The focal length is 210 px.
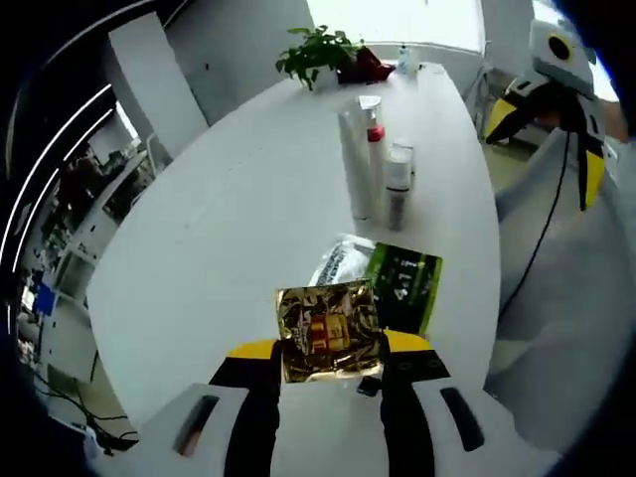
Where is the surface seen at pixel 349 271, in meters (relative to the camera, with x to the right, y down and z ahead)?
(0.035, 0.043, 0.270)

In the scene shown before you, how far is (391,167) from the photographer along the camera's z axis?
0.209 meters

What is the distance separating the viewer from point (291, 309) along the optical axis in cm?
12.2

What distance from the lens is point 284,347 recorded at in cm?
11.5

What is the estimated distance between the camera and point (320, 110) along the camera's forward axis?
2.077ft

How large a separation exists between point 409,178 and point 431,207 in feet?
0.371

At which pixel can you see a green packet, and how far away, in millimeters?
(404, 288), 240 millimeters

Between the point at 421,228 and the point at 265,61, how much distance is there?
2.867 meters

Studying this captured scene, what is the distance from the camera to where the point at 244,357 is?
0.081 metres

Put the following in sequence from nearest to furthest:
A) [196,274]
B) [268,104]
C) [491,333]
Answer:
[491,333]
[196,274]
[268,104]

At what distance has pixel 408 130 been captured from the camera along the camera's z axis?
448 millimetres

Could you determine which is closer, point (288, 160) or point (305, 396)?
point (305, 396)

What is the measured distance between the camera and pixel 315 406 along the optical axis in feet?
0.596

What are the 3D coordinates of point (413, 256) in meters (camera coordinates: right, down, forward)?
(0.120, 0.024, 0.259)

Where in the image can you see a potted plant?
[318,55]

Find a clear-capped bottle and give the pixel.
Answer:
[398,186]

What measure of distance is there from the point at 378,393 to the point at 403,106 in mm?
725

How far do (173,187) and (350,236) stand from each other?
2.152 ft

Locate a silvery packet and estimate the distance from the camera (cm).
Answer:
(341, 260), 28.3 cm

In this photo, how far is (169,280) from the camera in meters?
0.341

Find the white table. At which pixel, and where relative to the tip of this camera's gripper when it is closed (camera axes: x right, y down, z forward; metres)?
[229, 219], offset (-0.187, -0.089, 0.273)

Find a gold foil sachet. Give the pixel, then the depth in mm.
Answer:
(327, 339), 111 mm
